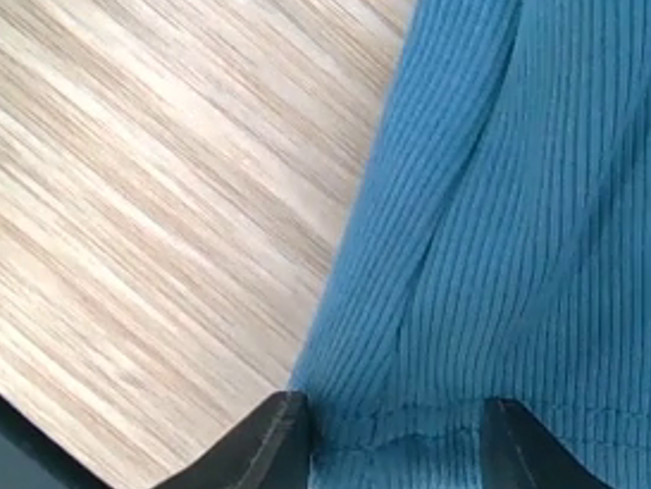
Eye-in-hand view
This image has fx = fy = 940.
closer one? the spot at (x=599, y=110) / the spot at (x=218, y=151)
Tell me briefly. It looks like the spot at (x=599, y=110) is nearer.
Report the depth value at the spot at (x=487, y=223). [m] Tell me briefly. 0.139 m.
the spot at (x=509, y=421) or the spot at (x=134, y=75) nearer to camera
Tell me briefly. Going with the spot at (x=509, y=421).
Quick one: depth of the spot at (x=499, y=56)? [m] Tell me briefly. The depth is 0.135 m.
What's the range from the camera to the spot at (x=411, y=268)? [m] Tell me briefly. Close to 0.142 m.
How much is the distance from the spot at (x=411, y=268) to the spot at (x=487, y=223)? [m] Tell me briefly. About 0.013 m apart.
